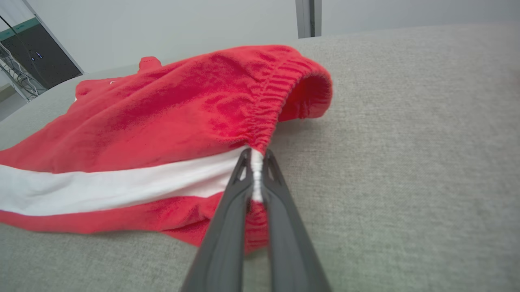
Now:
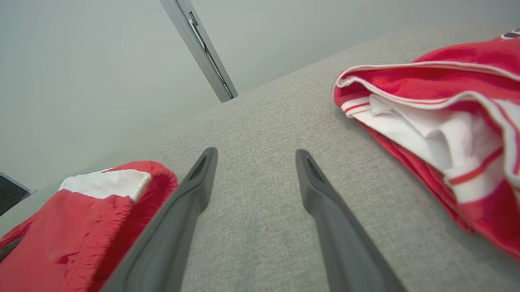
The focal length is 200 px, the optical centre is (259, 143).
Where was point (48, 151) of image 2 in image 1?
[108, 37]
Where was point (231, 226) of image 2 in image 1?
[385, 168]
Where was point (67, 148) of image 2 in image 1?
[126, 39]
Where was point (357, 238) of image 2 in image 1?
on the gripper
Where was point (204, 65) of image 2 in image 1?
out of view
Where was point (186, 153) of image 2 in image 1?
hidden
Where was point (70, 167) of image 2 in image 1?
[124, 61]
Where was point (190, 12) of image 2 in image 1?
out of view
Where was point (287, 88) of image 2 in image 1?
[434, 38]
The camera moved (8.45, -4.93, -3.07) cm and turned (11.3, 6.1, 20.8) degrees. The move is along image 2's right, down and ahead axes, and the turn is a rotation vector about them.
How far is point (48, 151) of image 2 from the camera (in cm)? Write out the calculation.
In image 1: (108, 37)
Lens distortion: too large to triangulate
Estimated depth ~ 70.1 cm
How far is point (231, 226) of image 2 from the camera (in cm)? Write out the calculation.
In image 1: (385, 168)
Lens distortion: small
Corrected for the turn = (385, 168) rotated by (-11.3, -6.1, -20.8) degrees = (367, 164)
Shift in x = 367 - 231 = 136 px
Pixels from centre = 367 - 259 = 108 px
Depth = (focal length * move right - pixels from centre * move ahead) / shift = (200 * 8.45 - 108 * (-3.07)) / 136 = (1690 - (-331.56)) / 136 = 2021.56 / 136 = 14.9 cm
